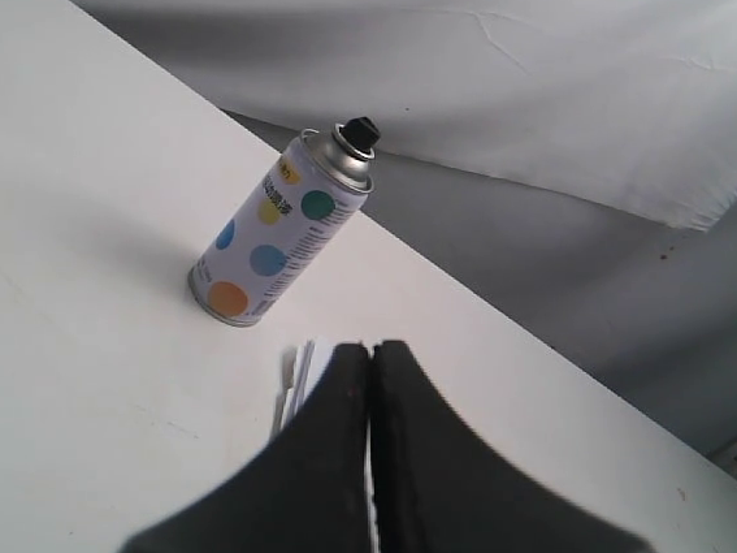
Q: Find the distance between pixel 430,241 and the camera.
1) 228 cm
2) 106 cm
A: 2) 106 cm
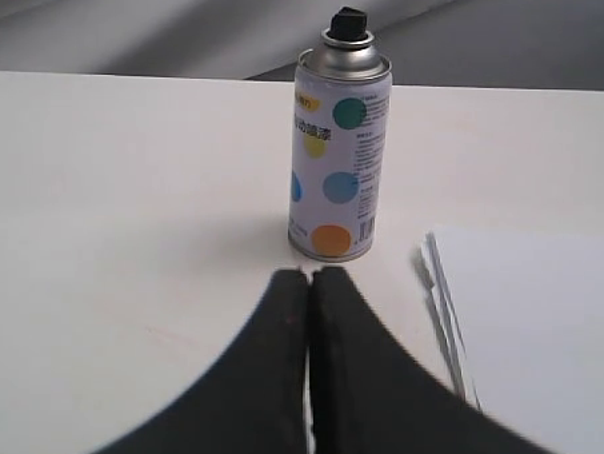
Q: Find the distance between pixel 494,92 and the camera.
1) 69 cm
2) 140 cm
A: 1) 69 cm
